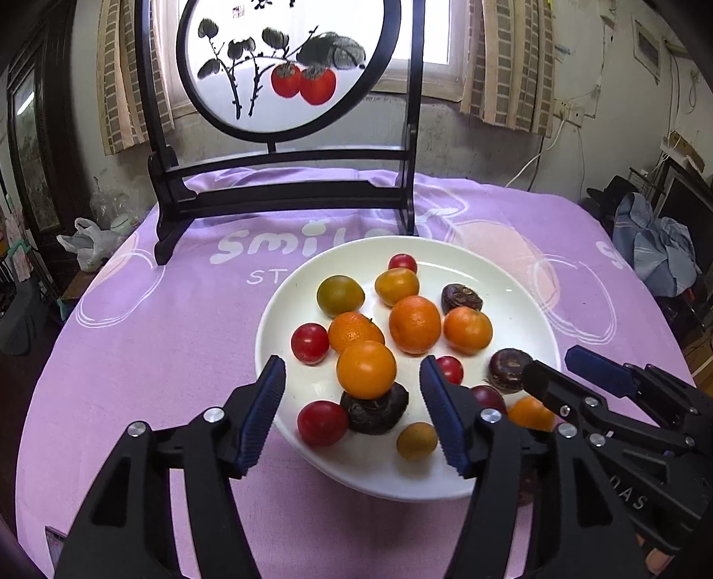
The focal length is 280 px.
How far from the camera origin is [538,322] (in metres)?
0.22

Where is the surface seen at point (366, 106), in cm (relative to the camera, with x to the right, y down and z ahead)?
(3.6, -61.3, 77.9)

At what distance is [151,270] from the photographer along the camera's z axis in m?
0.31

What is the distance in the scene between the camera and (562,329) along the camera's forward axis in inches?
9.50

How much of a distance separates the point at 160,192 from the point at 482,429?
1.415ft

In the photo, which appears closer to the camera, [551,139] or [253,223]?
[253,223]

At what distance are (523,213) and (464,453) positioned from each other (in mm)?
451

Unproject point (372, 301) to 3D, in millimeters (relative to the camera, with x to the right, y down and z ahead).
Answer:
(15, 11, 268)

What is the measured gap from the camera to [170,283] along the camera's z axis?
286 mm

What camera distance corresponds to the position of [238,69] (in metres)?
0.23

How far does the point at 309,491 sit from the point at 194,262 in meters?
0.30

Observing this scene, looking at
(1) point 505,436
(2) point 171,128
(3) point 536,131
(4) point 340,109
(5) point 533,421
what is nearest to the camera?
(1) point 505,436

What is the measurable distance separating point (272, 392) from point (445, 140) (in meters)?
1.01

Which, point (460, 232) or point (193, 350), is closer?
point (193, 350)

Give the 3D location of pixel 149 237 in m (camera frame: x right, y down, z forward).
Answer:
(-0.330, -0.086, 0.348)

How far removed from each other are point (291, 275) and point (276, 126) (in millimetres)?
186

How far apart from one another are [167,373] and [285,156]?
27.7cm

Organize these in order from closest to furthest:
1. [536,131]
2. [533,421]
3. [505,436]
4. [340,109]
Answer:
[505,436] < [533,421] < [340,109] < [536,131]

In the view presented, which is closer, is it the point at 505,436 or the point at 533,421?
the point at 505,436

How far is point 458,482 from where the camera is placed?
0.13 m

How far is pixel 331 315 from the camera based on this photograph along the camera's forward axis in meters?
0.24

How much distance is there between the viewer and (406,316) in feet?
0.69

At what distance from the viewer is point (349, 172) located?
0.48 meters
